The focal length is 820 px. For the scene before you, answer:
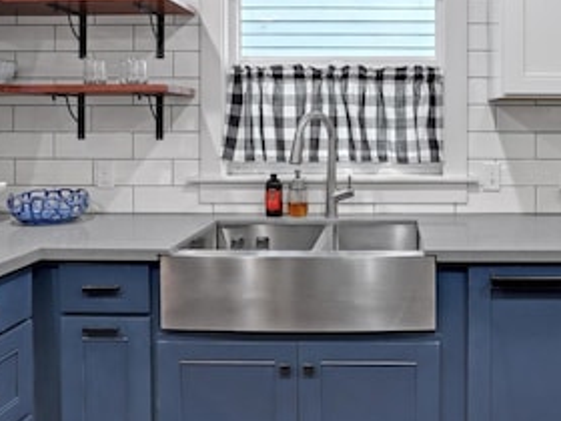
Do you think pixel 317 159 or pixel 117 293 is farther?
pixel 317 159

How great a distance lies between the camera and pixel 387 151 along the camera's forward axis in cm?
318

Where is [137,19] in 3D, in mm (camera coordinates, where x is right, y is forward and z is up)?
(-558, 3278, 755)

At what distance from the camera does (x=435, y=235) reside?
2.66 m

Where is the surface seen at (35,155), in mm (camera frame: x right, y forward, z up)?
(-963, 3378, 223)

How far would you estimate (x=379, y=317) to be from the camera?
2409mm

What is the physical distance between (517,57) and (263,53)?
1016 millimetres

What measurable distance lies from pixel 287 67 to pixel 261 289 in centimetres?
111

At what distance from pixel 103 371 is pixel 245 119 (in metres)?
1.14

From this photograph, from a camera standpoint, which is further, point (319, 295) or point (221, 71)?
point (221, 71)

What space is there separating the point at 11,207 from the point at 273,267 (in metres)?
1.10

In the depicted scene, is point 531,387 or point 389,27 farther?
point 389,27

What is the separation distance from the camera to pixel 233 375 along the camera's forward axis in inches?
98.2

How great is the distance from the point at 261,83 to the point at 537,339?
1.47 meters

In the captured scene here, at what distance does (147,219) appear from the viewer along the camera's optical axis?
125 inches

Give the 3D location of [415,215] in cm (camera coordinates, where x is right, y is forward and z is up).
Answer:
(53, 316, -2)

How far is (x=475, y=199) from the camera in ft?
10.4

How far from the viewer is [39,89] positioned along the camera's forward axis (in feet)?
9.81

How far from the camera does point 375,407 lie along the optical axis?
8.07 ft

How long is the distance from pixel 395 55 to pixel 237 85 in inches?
24.9

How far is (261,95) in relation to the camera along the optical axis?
322 centimetres
